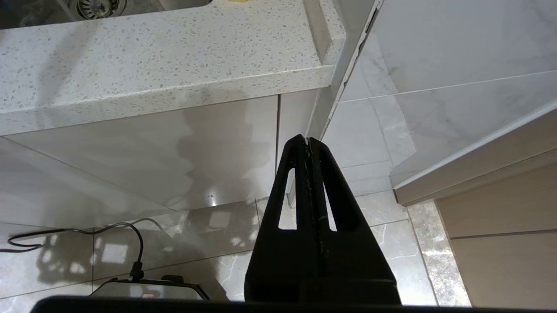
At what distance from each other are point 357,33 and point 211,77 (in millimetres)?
146

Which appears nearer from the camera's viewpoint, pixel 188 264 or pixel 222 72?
pixel 222 72

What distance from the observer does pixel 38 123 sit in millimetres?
291

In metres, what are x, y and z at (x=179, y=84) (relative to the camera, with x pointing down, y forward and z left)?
(-0.075, 0.281, 0.099)

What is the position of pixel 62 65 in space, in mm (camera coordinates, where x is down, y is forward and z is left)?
(-97, 286, 220)

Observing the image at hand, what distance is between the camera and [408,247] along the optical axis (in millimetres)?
1045

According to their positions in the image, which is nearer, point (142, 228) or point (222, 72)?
point (222, 72)

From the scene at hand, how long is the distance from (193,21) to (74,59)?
0.419ft

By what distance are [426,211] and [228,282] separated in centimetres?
78.6

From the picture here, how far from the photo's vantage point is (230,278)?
1010mm

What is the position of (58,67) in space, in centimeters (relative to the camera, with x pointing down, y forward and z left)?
(-9.5, 28.6, 22.5)

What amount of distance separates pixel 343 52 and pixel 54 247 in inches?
47.45

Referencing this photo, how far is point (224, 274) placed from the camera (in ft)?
3.31

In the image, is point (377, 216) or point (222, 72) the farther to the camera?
point (377, 216)

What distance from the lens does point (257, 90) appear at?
1.013 feet

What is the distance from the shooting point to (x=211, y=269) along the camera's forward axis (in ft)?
3.32

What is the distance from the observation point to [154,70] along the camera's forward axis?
28.5 centimetres

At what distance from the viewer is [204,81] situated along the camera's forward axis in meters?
0.28

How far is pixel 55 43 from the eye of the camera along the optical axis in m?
0.29

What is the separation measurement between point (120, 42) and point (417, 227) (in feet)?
3.61
